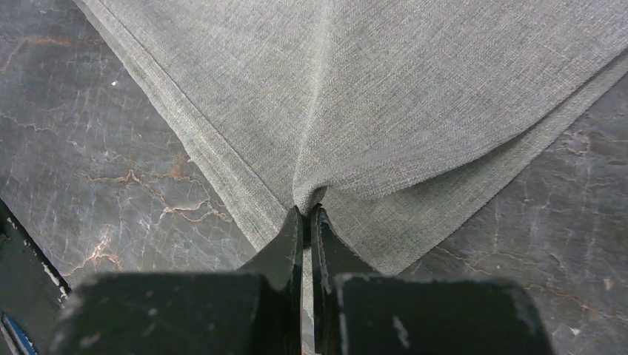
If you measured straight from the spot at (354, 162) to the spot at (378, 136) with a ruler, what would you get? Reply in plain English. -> Best guess: 1.9 centimetres.
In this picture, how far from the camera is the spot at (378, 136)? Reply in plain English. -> 16.4 centimetres or so.
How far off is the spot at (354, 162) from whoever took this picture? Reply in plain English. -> I'd say 16.0 centimetres.
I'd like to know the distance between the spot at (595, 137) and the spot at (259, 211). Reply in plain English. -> Close to 16.8 centimetres.
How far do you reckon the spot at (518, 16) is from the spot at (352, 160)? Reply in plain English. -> Close to 10.4 centimetres.
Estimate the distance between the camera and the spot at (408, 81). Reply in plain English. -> I'd estimate 16.4 centimetres.
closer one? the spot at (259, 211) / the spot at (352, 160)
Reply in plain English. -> The spot at (352, 160) is nearer.
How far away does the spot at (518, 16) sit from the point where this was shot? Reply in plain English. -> 15.1 centimetres, roughly.
